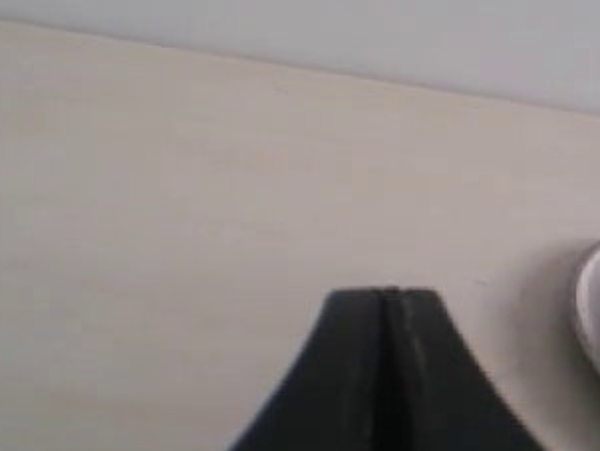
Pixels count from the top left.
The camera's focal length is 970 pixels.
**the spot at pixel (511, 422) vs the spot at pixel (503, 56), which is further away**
Looks like the spot at pixel (503, 56).

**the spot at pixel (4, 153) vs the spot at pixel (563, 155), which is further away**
Looks like the spot at pixel (563, 155).

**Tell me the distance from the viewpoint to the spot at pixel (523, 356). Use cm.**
Roughly 46.0 cm.

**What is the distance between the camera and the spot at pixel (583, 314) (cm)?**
46.7 cm from the camera.

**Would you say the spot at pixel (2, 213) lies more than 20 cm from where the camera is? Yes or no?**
Yes

